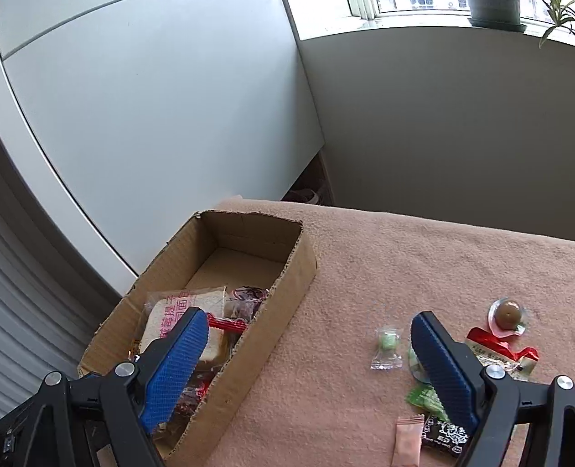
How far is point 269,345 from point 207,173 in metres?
0.327

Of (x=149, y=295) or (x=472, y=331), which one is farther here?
(x=149, y=295)

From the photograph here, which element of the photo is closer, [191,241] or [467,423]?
[467,423]

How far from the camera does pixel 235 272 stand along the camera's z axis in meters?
0.333

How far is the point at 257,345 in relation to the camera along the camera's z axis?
0.213 m

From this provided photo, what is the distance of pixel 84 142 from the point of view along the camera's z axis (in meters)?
0.269

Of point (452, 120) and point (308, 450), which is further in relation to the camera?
point (452, 120)

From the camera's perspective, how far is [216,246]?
375 mm

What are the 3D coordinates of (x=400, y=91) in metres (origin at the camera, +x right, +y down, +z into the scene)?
(0.265, -0.341, 0.571)

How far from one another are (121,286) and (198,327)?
30.6 centimetres

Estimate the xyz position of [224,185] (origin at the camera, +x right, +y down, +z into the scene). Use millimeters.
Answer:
(-115, -87, 498)

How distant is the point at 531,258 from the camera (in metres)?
0.211

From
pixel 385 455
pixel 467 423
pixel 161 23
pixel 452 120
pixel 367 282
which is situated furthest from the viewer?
pixel 452 120

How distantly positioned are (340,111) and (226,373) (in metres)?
0.692

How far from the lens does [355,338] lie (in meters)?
0.231

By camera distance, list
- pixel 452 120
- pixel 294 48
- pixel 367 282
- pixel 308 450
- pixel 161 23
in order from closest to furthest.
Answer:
pixel 308 450 → pixel 367 282 → pixel 161 23 → pixel 452 120 → pixel 294 48

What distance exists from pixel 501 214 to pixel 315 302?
0.690 meters

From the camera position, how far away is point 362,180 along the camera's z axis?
81.8cm

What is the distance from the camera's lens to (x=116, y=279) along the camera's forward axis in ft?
1.084

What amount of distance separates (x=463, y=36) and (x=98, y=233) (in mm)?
751

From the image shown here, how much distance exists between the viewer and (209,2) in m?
0.368

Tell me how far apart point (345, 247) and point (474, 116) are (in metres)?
0.511

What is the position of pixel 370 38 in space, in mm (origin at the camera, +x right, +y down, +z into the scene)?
(183, -453, 512)
